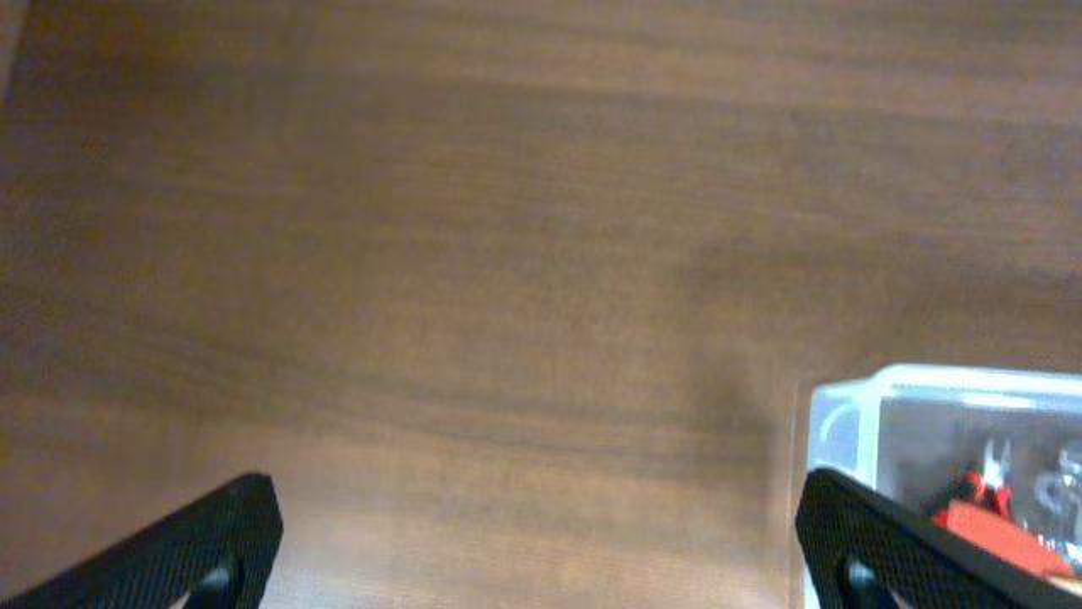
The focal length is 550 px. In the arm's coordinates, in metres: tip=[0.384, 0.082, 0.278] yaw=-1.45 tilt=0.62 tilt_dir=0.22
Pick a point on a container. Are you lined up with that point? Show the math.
Container: pixel (903, 425)
Spot straight below the gripper: (569, 423)
Error right in the image ≈ 0.225 m
Error up in the image ≈ 0.000 m
Image right, in the arm's axes = (cos(yaw), sin(yaw)) = (cos(-1.45), sin(-1.45)) = (0.121, -0.993)
Image up, in the arm's axes = (-sin(yaw), cos(yaw)) = (0.993, 0.121)
Move = error right · image right + error up · image up = 0.225 · (0.121, -0.993) + 0.000 · (0.993, 0.121) = (0.027, -0.223) m
New position = tip + move = (0.384, 0.082) + (0.027, -0.223) = (0.411, -0.141) m
Length of the move = √(0.027² + (-0.223)²) = 0.225 m
Lined up (within 0.02 m)? 0.225 ≥ 0.02, so no
